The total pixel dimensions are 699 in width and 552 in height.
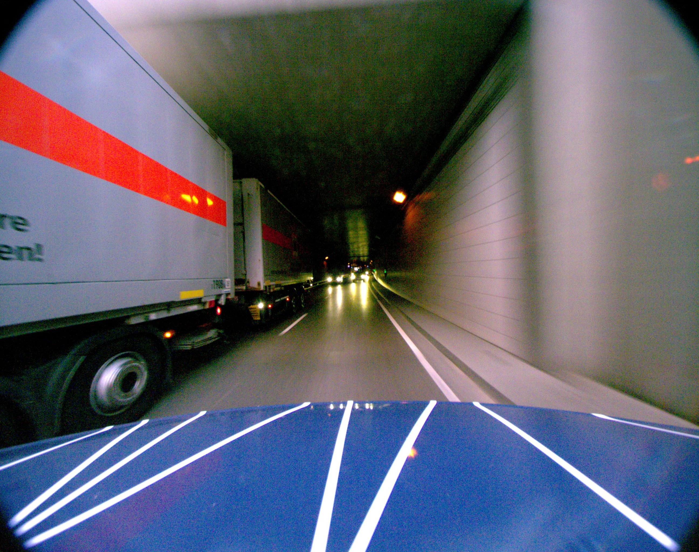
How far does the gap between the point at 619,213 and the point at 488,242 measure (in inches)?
83.1

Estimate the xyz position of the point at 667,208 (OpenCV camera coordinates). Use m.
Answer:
(2.26, -0.50, 1.76)

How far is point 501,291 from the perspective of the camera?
12.9 feet

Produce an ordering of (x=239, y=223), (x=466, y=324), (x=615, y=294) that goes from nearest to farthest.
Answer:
(x=615, y=294), (x=466, y=324), (x=239, y=223)

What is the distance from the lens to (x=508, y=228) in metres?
3.61

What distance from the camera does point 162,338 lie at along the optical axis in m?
3.70

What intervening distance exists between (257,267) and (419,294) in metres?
5.91

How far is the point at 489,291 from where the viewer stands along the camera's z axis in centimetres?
431

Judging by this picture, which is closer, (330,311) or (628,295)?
(628,295)

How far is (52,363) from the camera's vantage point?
205cm

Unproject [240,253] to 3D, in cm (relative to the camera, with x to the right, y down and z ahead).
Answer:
(-270, -61, 602)

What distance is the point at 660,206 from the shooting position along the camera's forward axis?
1.79 meters

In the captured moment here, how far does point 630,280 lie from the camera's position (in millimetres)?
2029

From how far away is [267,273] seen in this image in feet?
21.0

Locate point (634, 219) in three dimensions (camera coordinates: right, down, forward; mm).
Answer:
(2274, -476, 1967)

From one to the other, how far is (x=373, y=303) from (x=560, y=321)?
9566mm

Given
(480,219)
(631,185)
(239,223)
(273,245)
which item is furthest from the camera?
(273,245)

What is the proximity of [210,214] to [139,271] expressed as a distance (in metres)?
1.59

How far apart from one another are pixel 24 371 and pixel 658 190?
4.96 meters

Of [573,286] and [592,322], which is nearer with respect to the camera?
[592,322]

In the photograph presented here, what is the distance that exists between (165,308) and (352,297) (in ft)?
44.3

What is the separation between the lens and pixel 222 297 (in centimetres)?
425

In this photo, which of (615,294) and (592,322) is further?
(592,322)
